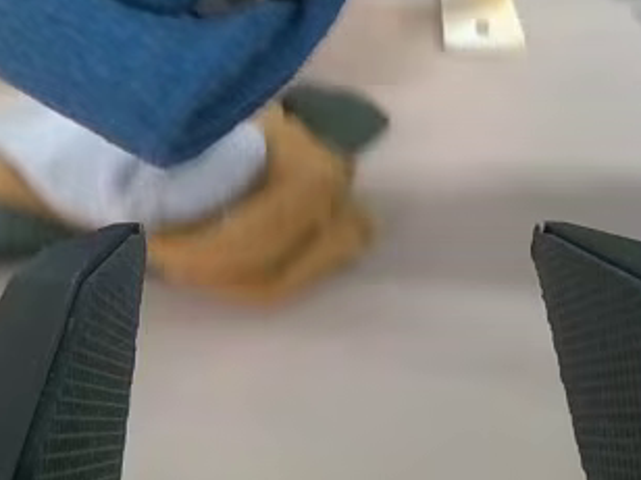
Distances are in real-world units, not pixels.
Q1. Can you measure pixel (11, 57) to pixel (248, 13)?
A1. My estimate is 2.2 inches.

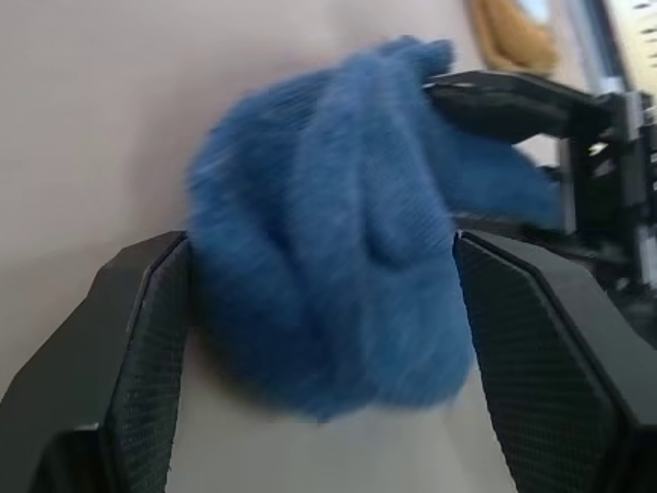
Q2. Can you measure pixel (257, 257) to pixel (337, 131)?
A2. My estimate is 1.2 inches.

